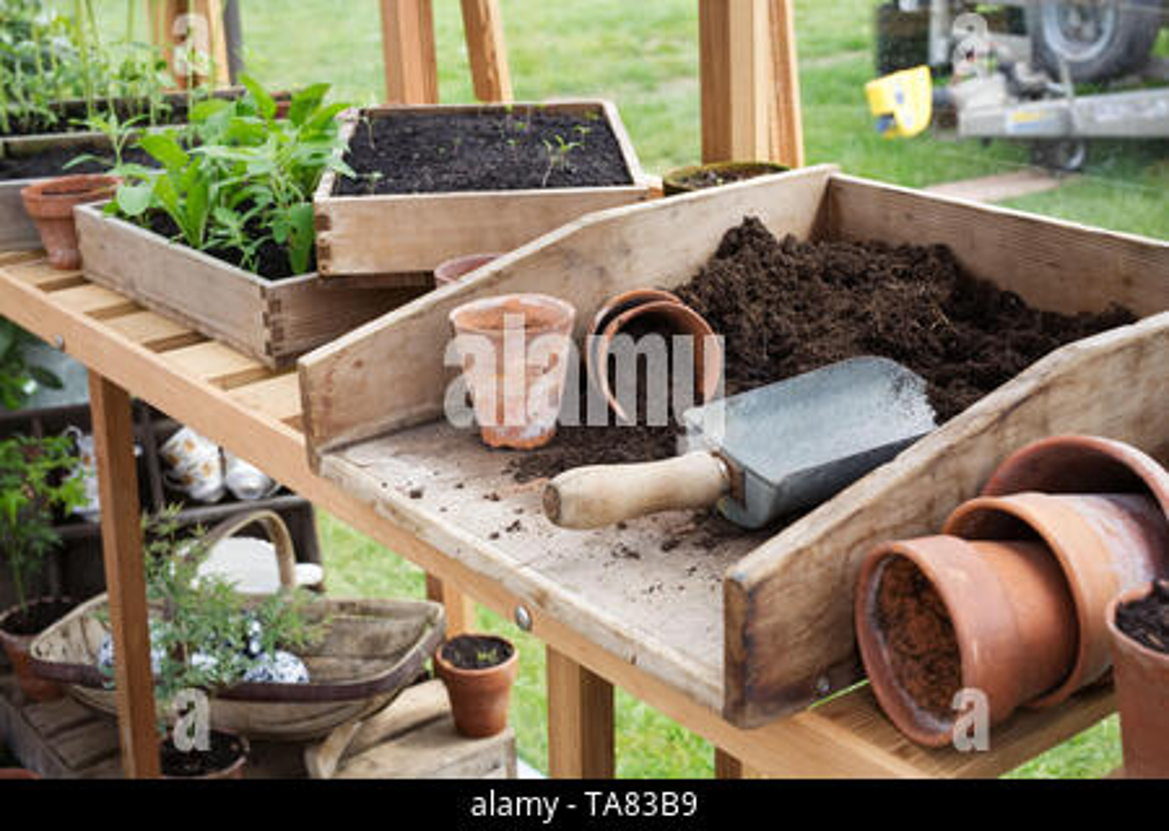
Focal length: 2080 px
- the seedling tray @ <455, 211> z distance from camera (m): 1.9
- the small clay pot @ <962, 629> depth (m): 1.3
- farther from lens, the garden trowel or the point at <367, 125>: point at <367, 125>
